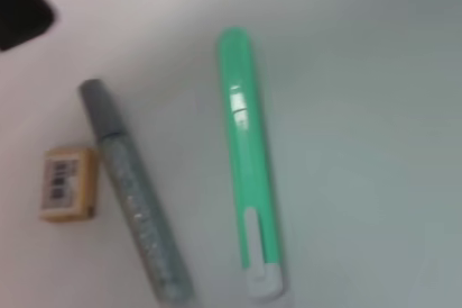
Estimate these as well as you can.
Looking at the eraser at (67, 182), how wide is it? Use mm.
23 mm or so.

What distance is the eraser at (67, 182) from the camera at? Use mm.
310 mm from the camera.

